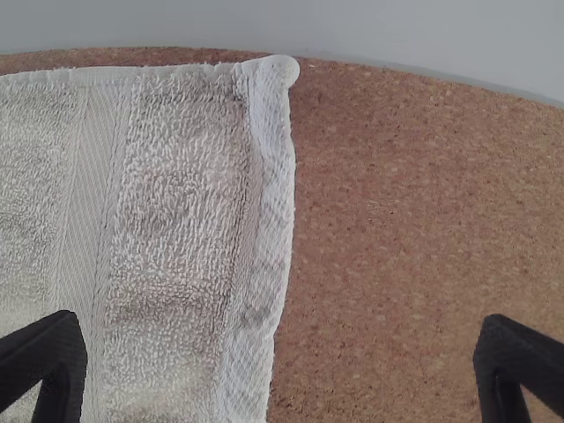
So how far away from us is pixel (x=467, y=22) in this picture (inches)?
6.0 inches
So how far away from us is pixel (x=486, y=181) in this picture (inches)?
5.8 inches
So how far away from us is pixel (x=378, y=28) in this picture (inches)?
6.2 inches
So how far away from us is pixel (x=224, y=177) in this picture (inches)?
6.3 inches
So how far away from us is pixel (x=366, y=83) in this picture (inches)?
6.1 inches
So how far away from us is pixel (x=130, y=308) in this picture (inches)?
6.4 inches
